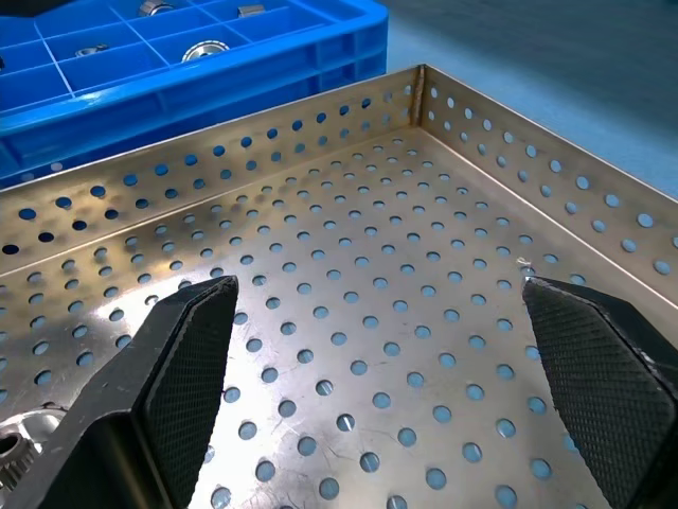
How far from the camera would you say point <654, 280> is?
~176 mm

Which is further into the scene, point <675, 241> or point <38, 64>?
point <38, 64>

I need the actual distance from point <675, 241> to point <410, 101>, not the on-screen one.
~162 mm

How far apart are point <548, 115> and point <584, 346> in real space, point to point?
~254 mm

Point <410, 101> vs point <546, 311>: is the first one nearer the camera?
no

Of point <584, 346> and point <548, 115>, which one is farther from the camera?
point <548, 115>

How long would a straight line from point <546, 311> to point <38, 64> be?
~366 mm

